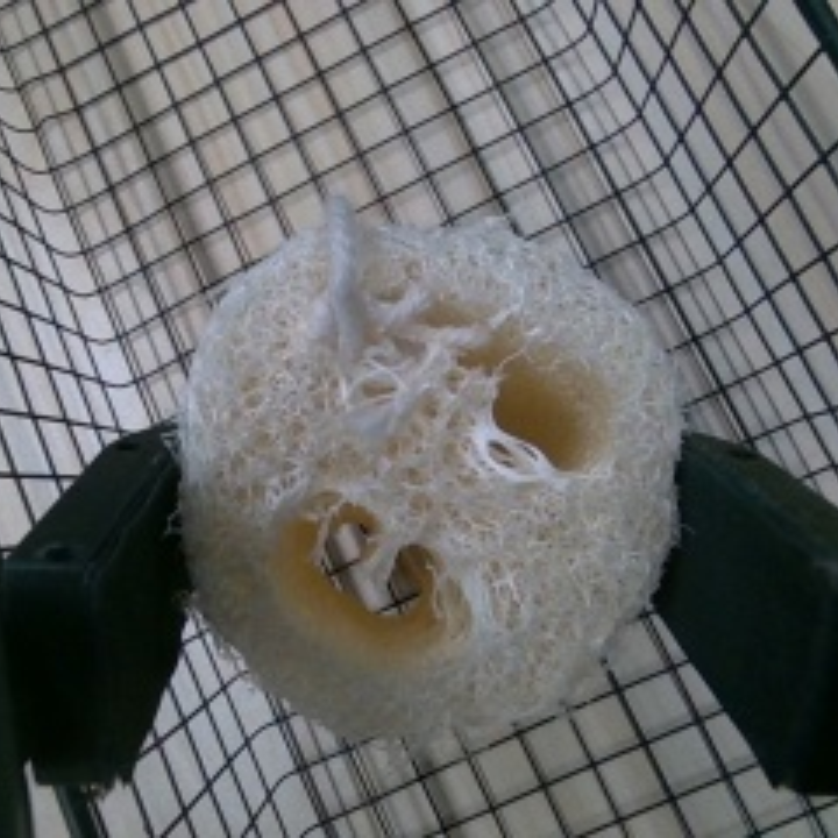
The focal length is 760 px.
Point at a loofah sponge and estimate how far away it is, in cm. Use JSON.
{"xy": [427, 417], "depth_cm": 7.0}
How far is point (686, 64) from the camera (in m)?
0.18
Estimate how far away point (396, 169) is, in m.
0.19
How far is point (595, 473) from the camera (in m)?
0.07
